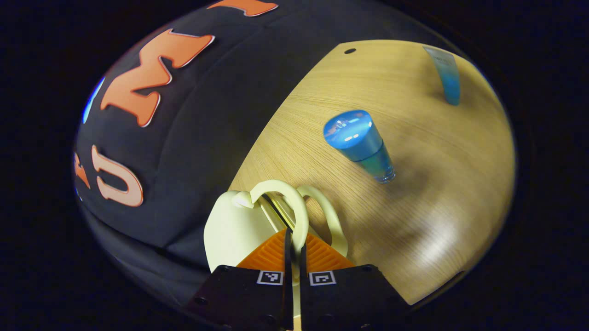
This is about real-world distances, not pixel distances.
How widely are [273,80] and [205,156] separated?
379 mm

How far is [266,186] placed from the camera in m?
0.178

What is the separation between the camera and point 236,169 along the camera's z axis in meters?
0.556

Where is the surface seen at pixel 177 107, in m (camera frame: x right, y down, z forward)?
(-0.362, -0.215, 0.314)

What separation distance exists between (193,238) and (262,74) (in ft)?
3.044

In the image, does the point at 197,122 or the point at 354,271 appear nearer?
the point at 354,271

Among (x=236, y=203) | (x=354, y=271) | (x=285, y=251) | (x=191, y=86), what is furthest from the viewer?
(x=191, y=86)

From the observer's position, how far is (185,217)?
51.9 cm

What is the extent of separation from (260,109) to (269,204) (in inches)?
15.75

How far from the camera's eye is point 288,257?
8.9 cm

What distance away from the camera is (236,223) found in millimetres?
168

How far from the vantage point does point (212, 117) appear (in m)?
0.408

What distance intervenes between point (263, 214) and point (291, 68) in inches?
19.86

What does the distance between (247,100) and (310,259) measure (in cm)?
50.2

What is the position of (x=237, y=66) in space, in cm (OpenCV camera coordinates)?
(-16.7, -34.2, 31.0)

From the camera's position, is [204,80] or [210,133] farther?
[210,133]

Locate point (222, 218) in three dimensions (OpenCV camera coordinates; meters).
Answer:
(-0.100, 0.080, 0.180)

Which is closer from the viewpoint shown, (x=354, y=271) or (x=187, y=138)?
(x=354, y=271)

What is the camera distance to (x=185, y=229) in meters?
0.547

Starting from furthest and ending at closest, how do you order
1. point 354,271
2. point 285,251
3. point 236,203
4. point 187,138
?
1. point 187,138
2. point 236,203
3. point 285,251
4. point 354,271

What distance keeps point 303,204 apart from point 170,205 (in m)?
0.640

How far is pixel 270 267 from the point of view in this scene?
0.076m

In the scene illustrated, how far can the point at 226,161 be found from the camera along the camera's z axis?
0.509 meters
